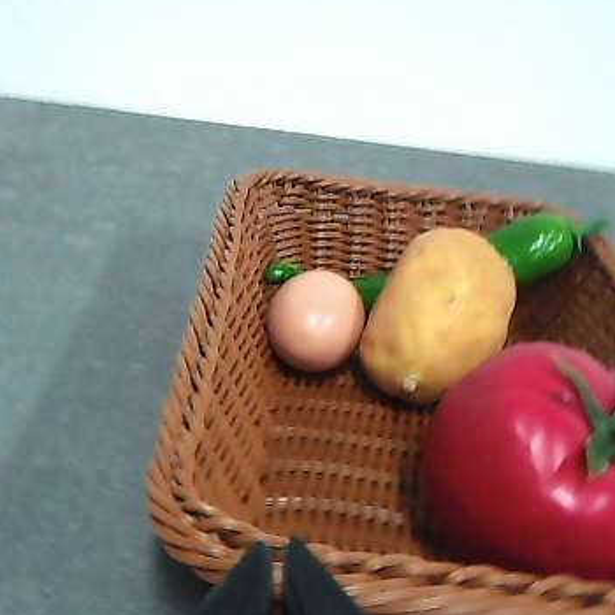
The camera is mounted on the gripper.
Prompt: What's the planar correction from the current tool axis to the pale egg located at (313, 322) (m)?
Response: Right by 0.014 metres, down by 0.028 metres

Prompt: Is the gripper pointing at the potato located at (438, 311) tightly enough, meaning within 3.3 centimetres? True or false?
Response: False

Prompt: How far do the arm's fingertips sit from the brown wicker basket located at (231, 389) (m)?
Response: 0.166 metres

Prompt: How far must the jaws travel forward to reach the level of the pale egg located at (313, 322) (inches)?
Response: 8.7 inches

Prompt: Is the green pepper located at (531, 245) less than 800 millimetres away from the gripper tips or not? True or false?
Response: True

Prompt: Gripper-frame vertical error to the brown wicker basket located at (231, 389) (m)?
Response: Down by 0.035 metres

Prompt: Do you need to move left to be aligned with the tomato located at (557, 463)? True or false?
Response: False

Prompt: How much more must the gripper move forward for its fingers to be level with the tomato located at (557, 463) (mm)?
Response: 102 millimetres

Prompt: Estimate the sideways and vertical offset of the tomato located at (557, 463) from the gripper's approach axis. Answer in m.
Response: Right by 0.080 metres, down by 0.035 metres

